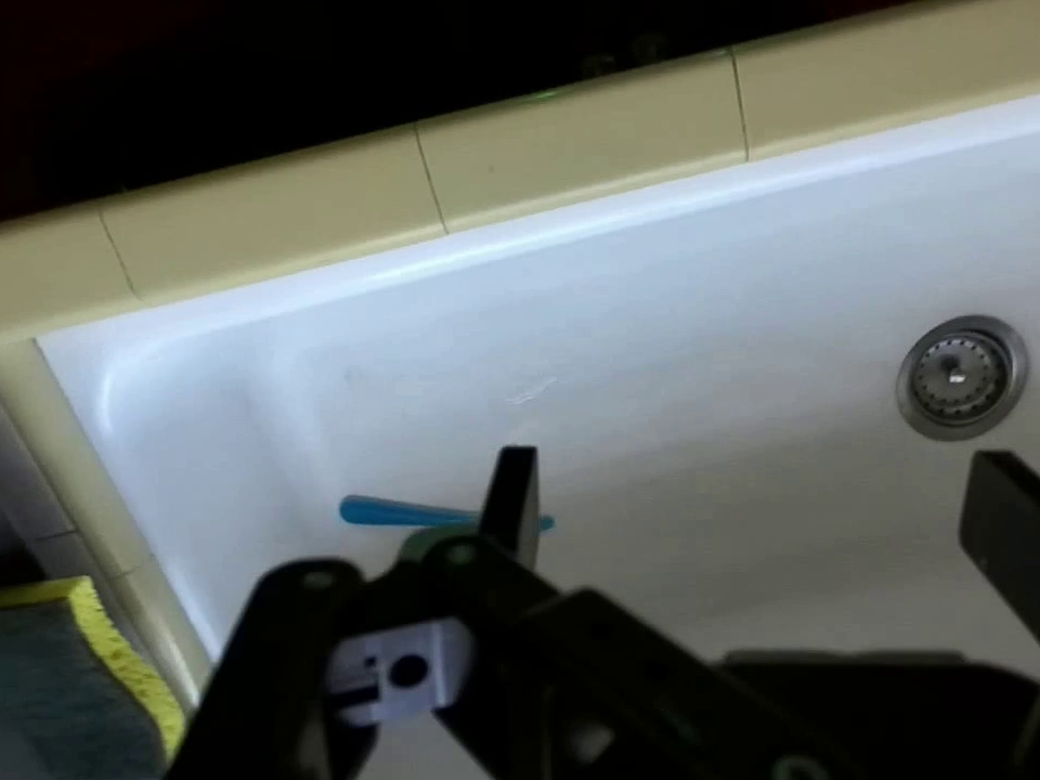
**If the sponge at <88, 700> stays put and the drain at <964, 366> is nudged sideways toward it, is the drain at <964, 366> nudged right or left?**
Left

**If a vertical crop line were drawn between the sponge at <88, 700> and the drain at <964, 366>, which side, left or right, should you keep to retain the sponge at <88, 700>?**
Left

**If a horizontal line sweeps down the photo from its top edge, which would it touch first, the drain at <964, 366> or the sponge at <88, 700>?**
The drain

**If a depth image from this camera shows near things brighter, would the drain at <964, 366> appear darker than the sponge at <88, 700>?**
Yes

**Towing the sponge at <88, 700> and the drain at <964, 366> away from the lens together, is the drain at <964, 366> the trailing one?**
No

